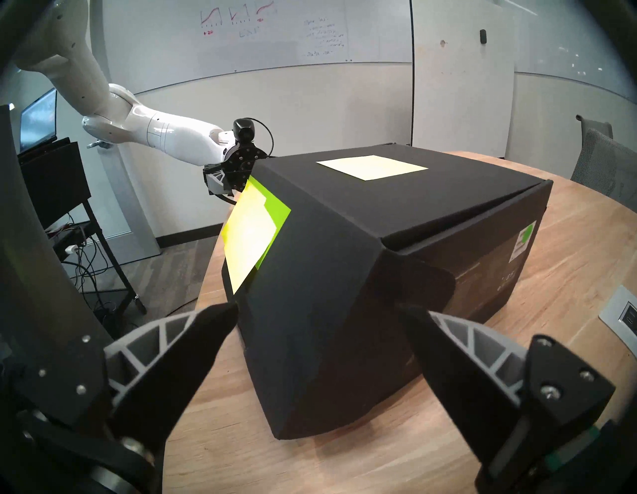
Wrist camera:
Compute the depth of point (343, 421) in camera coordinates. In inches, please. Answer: Point (343, 421) sits about 6.6 in away.
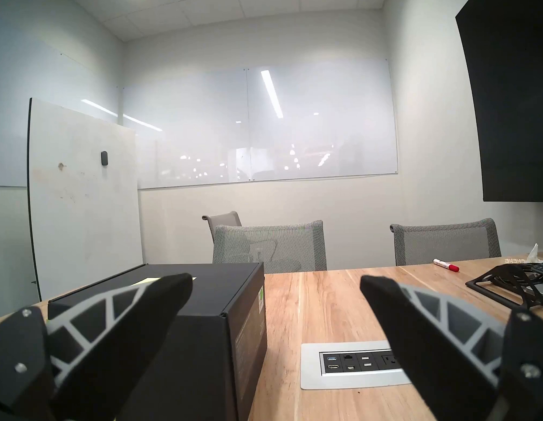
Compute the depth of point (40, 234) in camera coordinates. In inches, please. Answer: Point (40, 234) sits about 62.0 in away.
